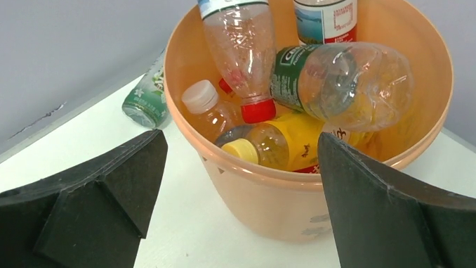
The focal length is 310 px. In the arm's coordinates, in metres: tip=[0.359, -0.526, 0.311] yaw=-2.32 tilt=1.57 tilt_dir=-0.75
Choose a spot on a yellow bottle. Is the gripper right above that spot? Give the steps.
Yellow bottle: pixel (277, 146)
Going straight down, the gripper lands at: (258, 265)
Error right in the picture: about 0.022 m
Error up in the picture: about 0.051 m
Picture right, in the arm's axes = (cos(yaw), sin(yaw)) = (cos(-2.32), sin(-2.32)) = (-0.681, -0.732)
Picture up, in the arm's axes = (-sin(yaw), cos(yaw)) = (0.732, -0.681)
Move = error right * picture right + error up * picture up = 0.022 * (-0.681, -0.732) + 0.051 * (0.732, -0.681) = (0.022, -0.051) m
Goal = tip + move = (0.359, -0.526) + (0.022, -0.051) = (0.381, -0.577) m
Distance to move = sqrt(0.022^2 + (-0.051)^2) = 0.056 m
Lined up (within 0.02 m)? 0.056 >= 0.02, so no
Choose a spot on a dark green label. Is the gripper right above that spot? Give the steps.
Dark green label: pixel (292, 56)
Going straight down, the gripper lands at: (258, 265)
Error right in the picture: about 0.038 m
Error up in the picture: about 0.119 m
Picture right, in the arm's axes = (cos(yaw), sin(yaw)) = (cos(-2.32), sin(-2.32)) = (-0.681, -0.732)
Picture up, in the arm's axes = (-sin(yaw), cos(yaw)) = (0.732, -0.681)
Move = error right * picture right + error up * picture up = 0.038 * (-0.681, -0.732) + 0.119 * (0.732, -0.681) = (0.061, -0.109) m
Goal = tip + move = (0.359, -0.526) + (0.061, -0.109) = (0.420, -0.635) m
Distance to move = sqrt(0.061^2 + (-0.109)^2) = 0.125 m
Lined up (within 0.02 m)? 0.125 >= 0.02, so no
